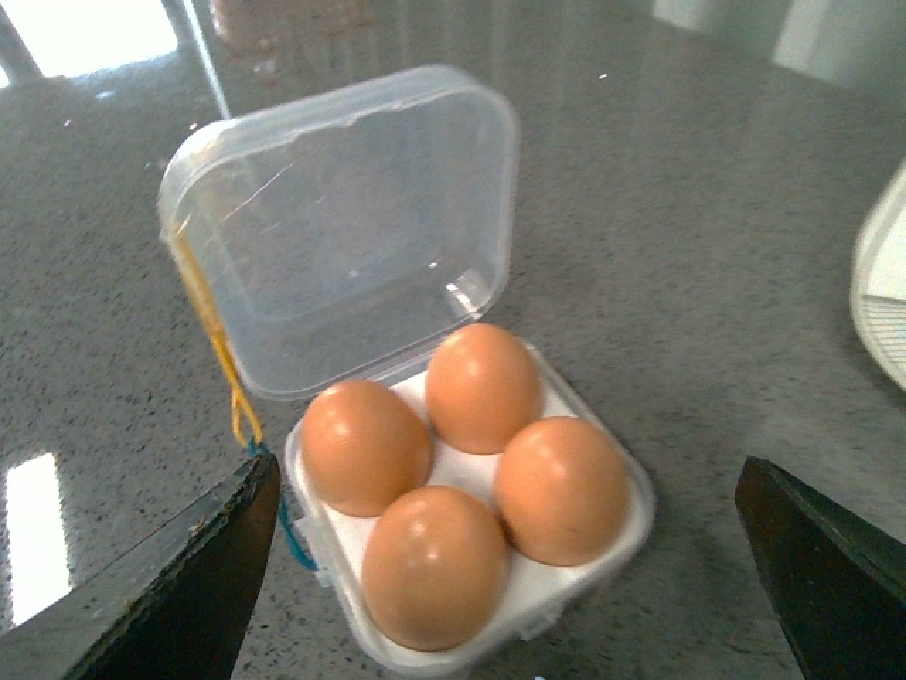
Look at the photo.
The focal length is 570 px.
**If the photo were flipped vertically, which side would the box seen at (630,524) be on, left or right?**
right

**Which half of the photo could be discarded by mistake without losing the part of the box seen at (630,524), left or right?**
left

